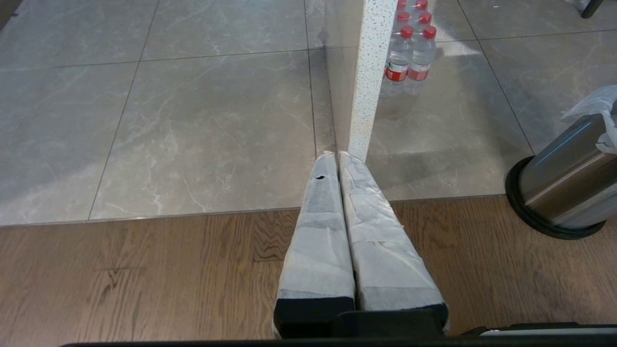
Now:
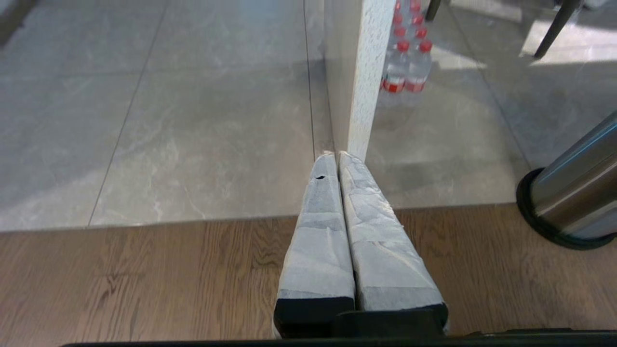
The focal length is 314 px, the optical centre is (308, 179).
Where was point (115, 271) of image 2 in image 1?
[117, 265]
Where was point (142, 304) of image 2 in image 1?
[144, 298]
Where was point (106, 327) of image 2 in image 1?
[108, 322]
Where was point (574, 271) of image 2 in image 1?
[579, 262]
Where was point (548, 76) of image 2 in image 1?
[555, 62]
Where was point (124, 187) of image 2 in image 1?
[123, 180]
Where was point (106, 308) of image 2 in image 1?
[108, 302]
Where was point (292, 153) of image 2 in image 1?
[293, 144]
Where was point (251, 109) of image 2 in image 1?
[250, 99]
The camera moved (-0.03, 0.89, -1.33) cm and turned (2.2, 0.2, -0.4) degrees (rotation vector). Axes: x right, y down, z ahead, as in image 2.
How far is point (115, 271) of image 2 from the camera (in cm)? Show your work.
Match in image 1: (117, 265)
Lens distortion: small
With the camera's turn undone = (117, 265) rotated by (-2.2, -0.2, 0.4) degrees = (113, 277)
Shift in y = 277 - 271 = 6 px, too small to triangulate
Depth ~ 75.4 cm
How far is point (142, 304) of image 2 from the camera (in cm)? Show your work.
Match in image 1: (144, 298)
Lens distortion: small
With the camera's turn undone = (144, 298) rotated by (-2.2, -0.2, 0.4) degrees = (139, 311)
Shift in y = 311 - 304 = 7 px, too small to triangulate
Depth ~ 71.2 cm
